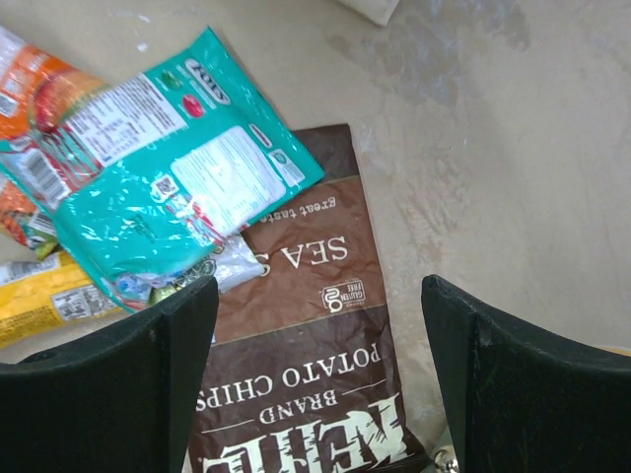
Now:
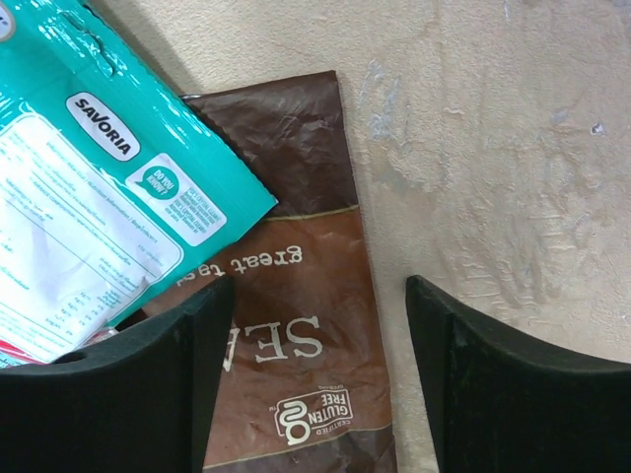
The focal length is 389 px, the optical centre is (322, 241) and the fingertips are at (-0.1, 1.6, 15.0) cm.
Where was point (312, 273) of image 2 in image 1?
[340, 210]
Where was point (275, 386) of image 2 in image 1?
[322, 279]
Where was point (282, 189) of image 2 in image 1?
[326, 169]
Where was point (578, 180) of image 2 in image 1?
[450, 169]
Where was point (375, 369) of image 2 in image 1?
[376, 267]
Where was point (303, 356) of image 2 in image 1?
[337, 259]
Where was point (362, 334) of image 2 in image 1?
[367, 244]
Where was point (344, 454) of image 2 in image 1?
[362, 320]
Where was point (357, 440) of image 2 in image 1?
[368, 314]
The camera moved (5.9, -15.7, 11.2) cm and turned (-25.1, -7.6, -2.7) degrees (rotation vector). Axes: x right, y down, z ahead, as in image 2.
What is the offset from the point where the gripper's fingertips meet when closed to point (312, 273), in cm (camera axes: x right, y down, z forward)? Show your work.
In image 1: (340, 210)
Lens distortion: small
With the camera's turn undone = (340, 210) rotated by (25.1, 7.6, 2.7) degrees = (406, 19)
Parallax in y = 19 - 273 = -254 px
Pixels from centre = 19 - 241 = -222 px
Depth = (focal length × move down - pixels from centre × move ahead) / parallax = (389 × (-15.7) - (-222) × 11.2) / (-254) = (-6107.3 - (-2486.4)) / (-254) = -3620.9 / (-254) = 14.3 cm
Right of the camera = (x - centre x) × depth / focal length = (312 - 322) × 14.3 / 389 = -0.4 cm
Down from the camera = (y - centre y) × depth / focal length = (273 - 241) × 14.3 / 389 = 1.2 cm
From the fingertips = (right, down, depth) - fingertips = (-0.4, 1.2, 14.3) - (-0.1, 1.6, 15.0) = (-0.3, -0.4, -0.7) cm
Between the fingers? yes
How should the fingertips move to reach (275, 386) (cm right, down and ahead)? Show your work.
In image 1: (322, 279)
Lens distortion: small
With the camera's turn undone = (322, 279) rotated by (25.1, 7.6, 2.7) degrees = (379, 104)
Parallax in y = 104 - 386 = -282 px
Pixels from centre = 104 - 241 = -137 px
Depth = (focal length × move down - pixels from centre × move ahead) / parallax = (389 × (-15.7) - (-137) × 11.2) / (-282) = (-6107.3 - (-1534.4)) / (-282) = -4572.9 / (-282) = 16.2 cm
Right of the camera = (x - centre x) × depth / focal length = (275 - 322) × 16.2 / 389 = -2.0 cm
Down from the camera = (y - centre y) × depth / focal length = (386 - 241) × 16.2 / 389 = 6.0 cm
From the fingertips = (right, down, depth) - fingertips = (-2.0, 6.0, 16.2) - (-0.1, 1.6, 15.0) = (-1.9, 4.4, 1.2) cm
Between the fingers? no
